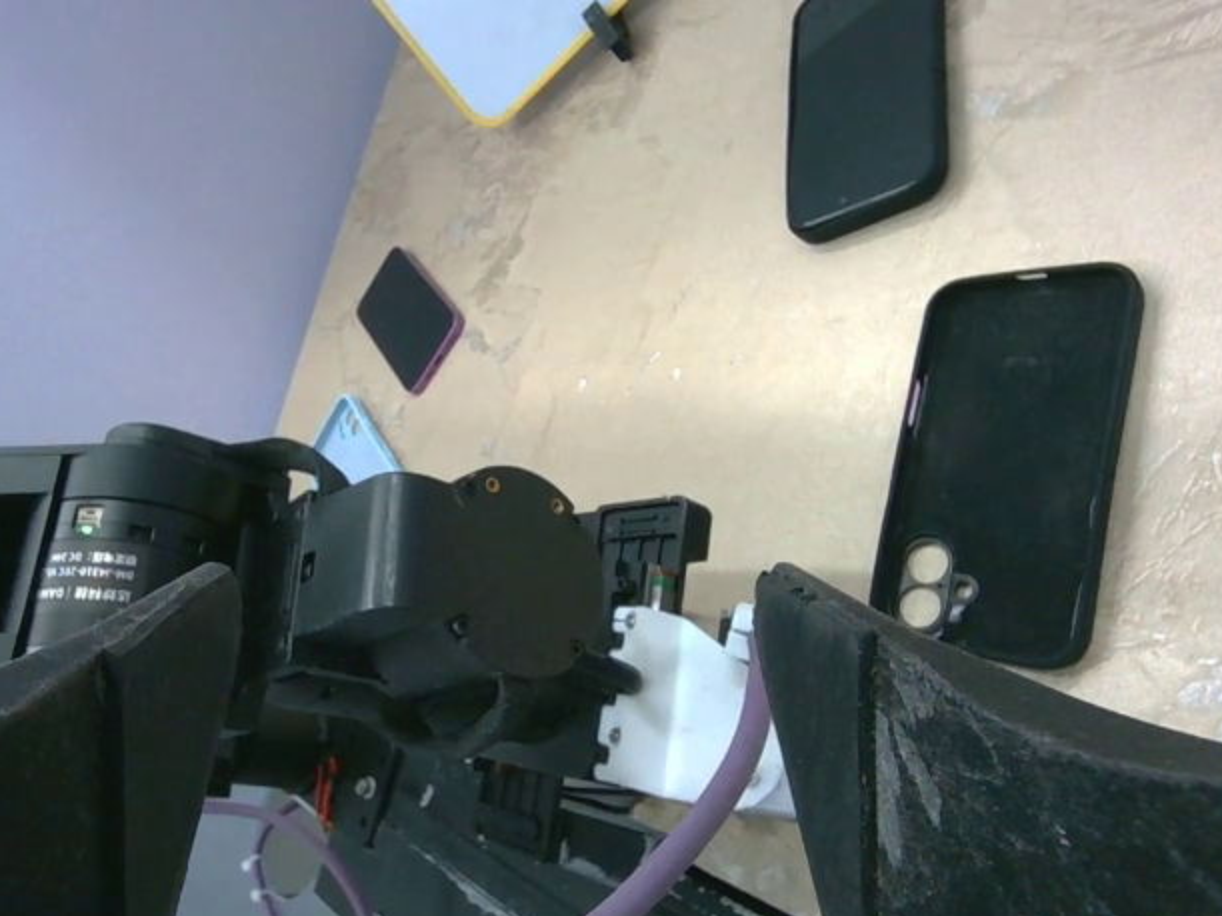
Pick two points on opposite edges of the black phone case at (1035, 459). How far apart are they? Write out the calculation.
Actual size ≈ 7.7 cm
Endpoints: (901, 438), (1114, 472)
Size in the image = √((1114 − 901)² + (472 − 438)²) = 216 px
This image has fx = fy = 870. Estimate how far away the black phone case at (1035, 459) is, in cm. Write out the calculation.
Distance = focal length × actual size / size in the image = 870 × 7.7 / 216 = 31.0 cm
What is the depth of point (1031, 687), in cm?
9.3
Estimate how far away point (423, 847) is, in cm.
50.7
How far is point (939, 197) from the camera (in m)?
0.38
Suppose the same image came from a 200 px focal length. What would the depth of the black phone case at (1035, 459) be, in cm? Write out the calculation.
Distance = focal length × actual size / size in the image = 200 × 7.7 / 216 = 7.1 cm
